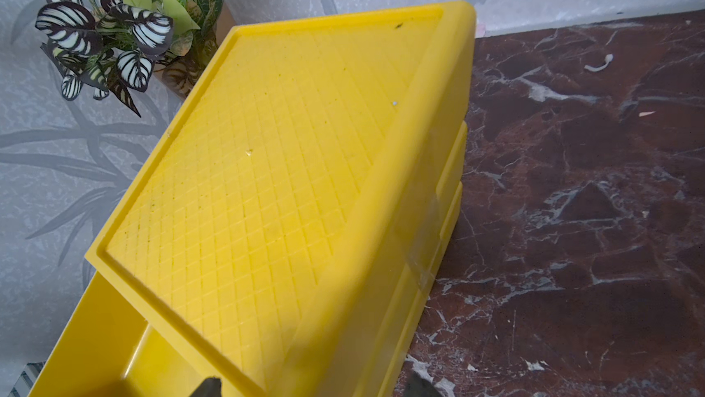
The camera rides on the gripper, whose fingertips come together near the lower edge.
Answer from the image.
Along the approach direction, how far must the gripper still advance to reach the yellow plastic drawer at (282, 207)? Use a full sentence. The axial distance from the jaws to the yellow plastic drawer at (282, 207) is 67 millimeters.
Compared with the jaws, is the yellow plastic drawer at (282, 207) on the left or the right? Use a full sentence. The lateral correction needed for the yellow plastic drawer at (282, 207) is to the left.
